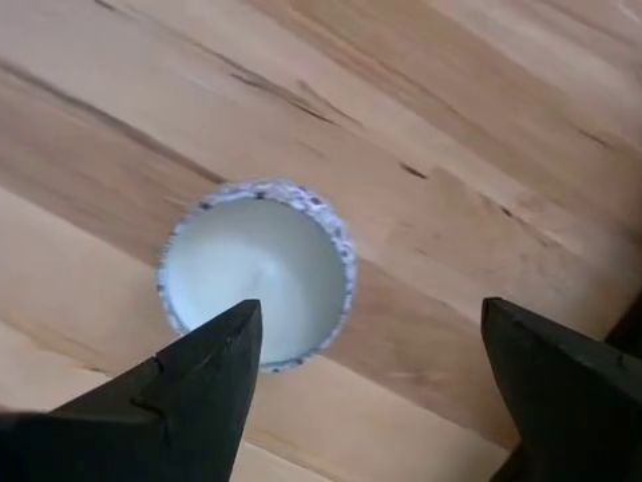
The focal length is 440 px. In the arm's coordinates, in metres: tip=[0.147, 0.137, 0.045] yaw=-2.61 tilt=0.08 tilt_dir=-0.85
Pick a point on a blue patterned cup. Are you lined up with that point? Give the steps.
Blue patterned cup: pixel (260, 245)
Spot straight below the gripper: (369, 246)
Offset right in the picture ≈ -0.035 m
Offset up in the picture ≈ 0.010 m
Picture right, in the arm's axes = (cos(yaw), sin(yaw)) = (cos(-2.61), sin(-2.61)) = (-0.862, -0.507)
Picture up, in the arm's axes = (-sin(yaw), cos(yaw)) = (0.507, -0.862)
Move = offset right × picture right + offset up × picture up = -0.035 × (-0.862, -0.507) + 0.010 × (0.507, -0.862) = (0.035, 0.009) m
Goal = tip + move = (0.147, 0.137) + (0.035, 0.009) = (0.182, 0.146) m
Length of the move = √(0.035² + 0.009²) = 0.036 m
Lined up (within 0.02 m)? 0.036 ≥ 0.02, so no
